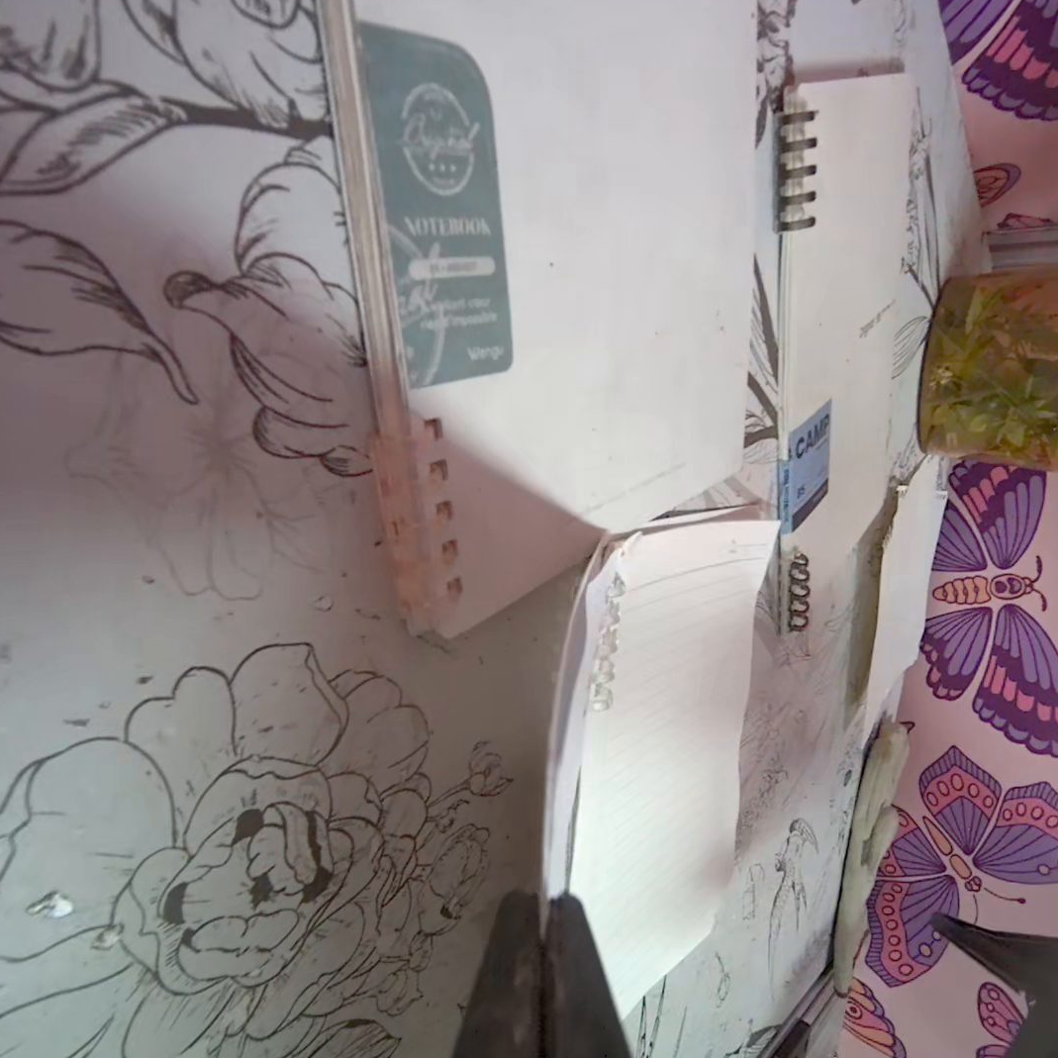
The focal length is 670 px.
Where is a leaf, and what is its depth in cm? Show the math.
Position in the image: (45, 301)
Edges: (51, 354), (84, 247)
Span in pixels = sqrt((84 - 51)**2 + (354 - 247)**2) = 112 px
Real span ~ 1.7 cm
Distance = focal length * real span / span in pixels = 670 * 1.7 / 112 = 10.2 cm
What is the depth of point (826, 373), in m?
0.365
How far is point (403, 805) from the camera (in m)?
0.183
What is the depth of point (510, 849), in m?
0.223
